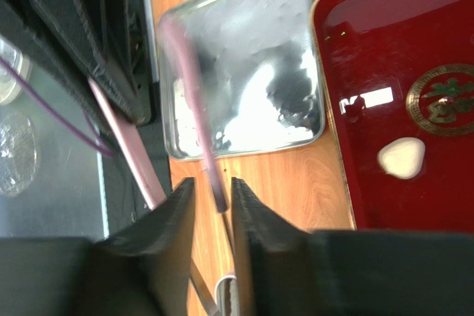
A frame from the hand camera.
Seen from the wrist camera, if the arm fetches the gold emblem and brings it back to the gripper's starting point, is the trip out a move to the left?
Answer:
no
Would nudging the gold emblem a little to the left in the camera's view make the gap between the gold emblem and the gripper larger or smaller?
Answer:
smaller
